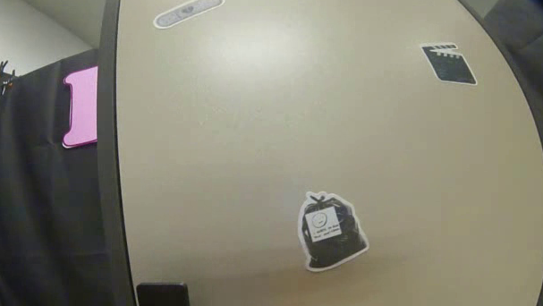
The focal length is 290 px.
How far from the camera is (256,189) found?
6.84 inches

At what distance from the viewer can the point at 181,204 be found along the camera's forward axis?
0.559 ft

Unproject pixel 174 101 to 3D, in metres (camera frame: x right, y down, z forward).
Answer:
(-0.064, -0.043, 0.187)

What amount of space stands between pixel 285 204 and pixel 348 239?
0.156ft

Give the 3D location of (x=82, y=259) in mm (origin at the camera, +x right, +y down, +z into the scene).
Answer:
(-488, 300, 568)

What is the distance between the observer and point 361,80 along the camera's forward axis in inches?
7.56

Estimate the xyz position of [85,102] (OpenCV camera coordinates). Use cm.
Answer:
(-56.3, -21.9, 75.6)

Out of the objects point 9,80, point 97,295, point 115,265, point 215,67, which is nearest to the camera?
point 115,265

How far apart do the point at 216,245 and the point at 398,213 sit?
122 millimetres

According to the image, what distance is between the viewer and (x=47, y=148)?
0.66 metres

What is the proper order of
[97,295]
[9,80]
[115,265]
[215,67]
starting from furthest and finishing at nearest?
[9,80] → [97,295] → [215,67] → [115,265]

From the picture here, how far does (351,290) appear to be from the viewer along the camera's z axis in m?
0.16

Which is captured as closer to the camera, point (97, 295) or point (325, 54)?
point (325, 54)

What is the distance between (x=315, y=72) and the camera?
0.632ft

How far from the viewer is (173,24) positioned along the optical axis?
204mm

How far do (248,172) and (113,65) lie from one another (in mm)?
144

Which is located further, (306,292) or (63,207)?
(63,207)

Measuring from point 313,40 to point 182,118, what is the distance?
117 millimetres

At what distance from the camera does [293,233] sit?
0.17m

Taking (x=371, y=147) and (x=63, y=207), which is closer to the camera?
(x=371, y=147)

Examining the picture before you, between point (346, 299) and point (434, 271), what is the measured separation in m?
0.07

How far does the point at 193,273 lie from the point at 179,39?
195 mm

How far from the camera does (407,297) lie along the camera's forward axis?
159 millimetres
